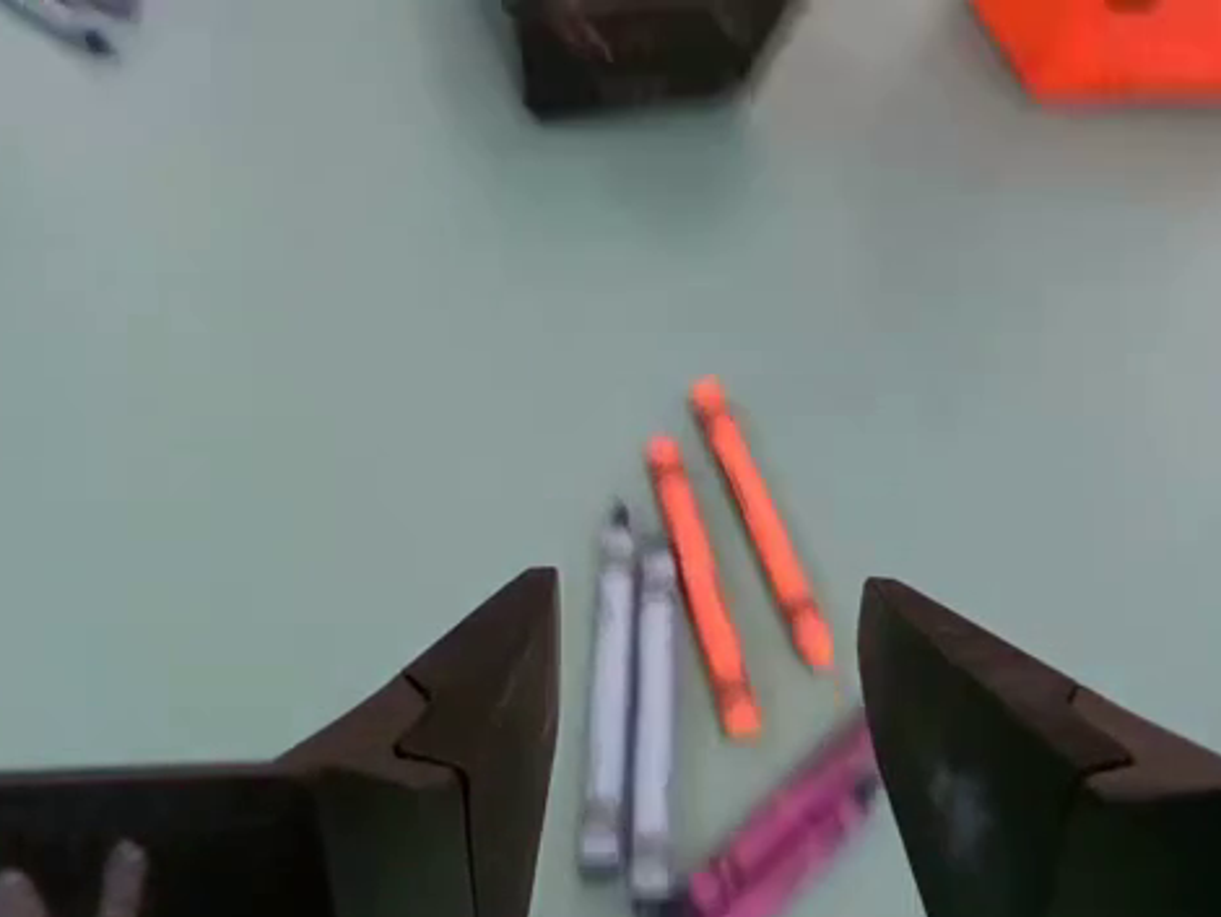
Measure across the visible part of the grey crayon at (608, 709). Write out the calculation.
Actual size ≈ 8.5 cm
Endpoints: (600, 874), (618, 506)
Size in pixels = √((618 - 600)² + (874 - 506)²) = 368 px
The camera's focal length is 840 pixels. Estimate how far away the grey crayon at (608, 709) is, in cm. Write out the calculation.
Depth = focal length · actual size / size in pixels = 840 · 8.5 / 368 = 19.4 cm
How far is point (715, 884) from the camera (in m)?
0.168
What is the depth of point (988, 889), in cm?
7.3
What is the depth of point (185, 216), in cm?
25.8
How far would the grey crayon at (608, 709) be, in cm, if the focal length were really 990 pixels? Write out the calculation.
Depth = focal length · actual size / size in pixels = 990 · 8.5 / 368 = 22.9 cm
